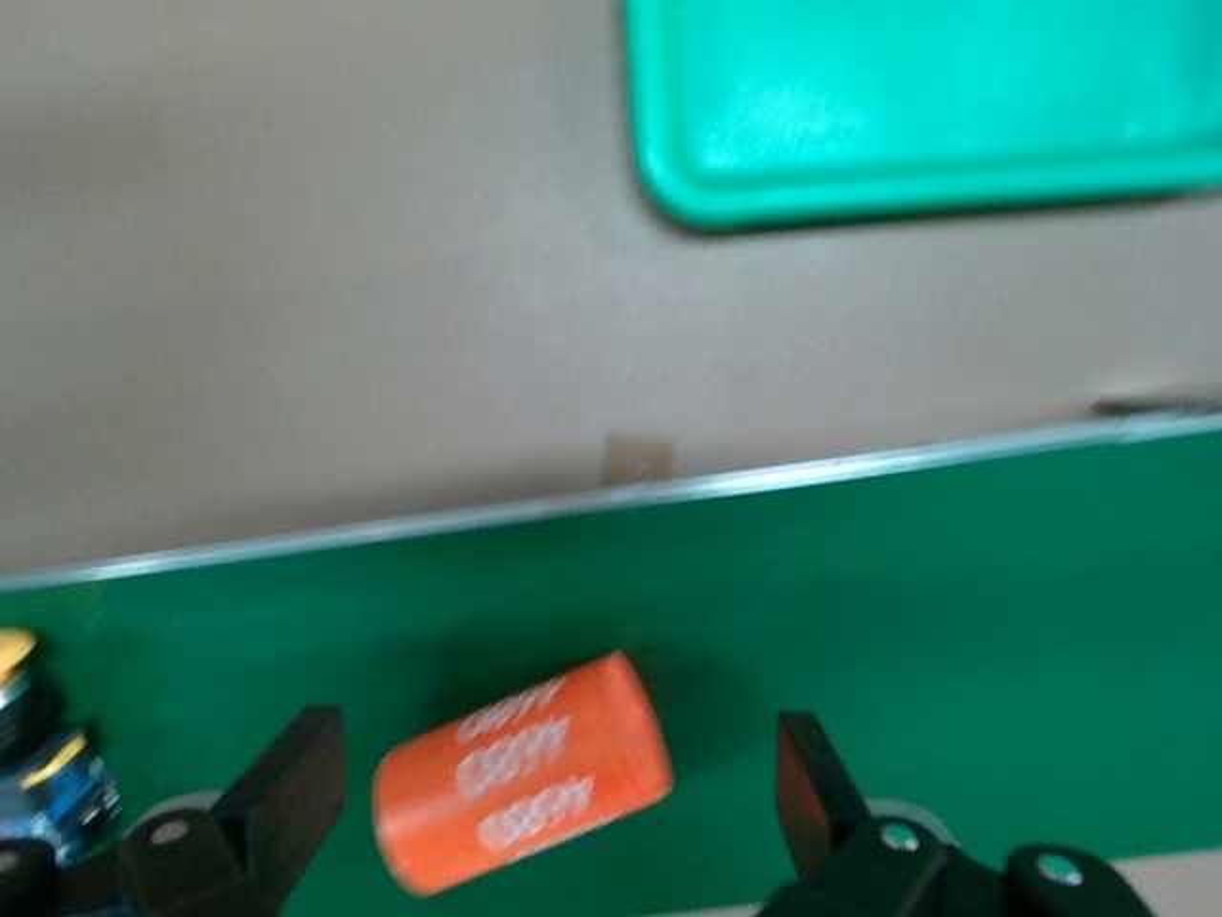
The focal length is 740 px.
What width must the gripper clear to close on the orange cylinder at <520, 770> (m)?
about 0.042 m
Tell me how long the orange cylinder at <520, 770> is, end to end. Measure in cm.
about 8.4 cm
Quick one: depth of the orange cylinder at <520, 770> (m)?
about 0.204 m
